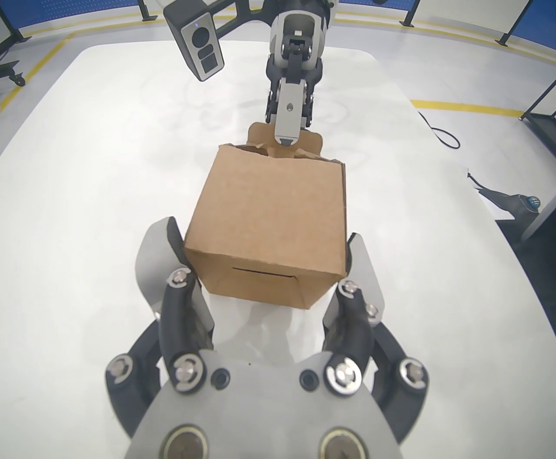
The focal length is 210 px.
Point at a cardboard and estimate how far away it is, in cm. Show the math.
Location: (265, 236)
Edges: (198, 201), (345, 227)
Span in the image = sqrt((345 - 198)^2 + (227 - 201)^2) = 149 px
Real span ≈ 7.8 cm
Distance from the camera = focal length * real span / span in the image = 210 * 7.8 / 149 = 11.0 cm
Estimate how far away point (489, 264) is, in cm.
19.9
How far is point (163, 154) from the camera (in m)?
0.238
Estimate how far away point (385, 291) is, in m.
0.179
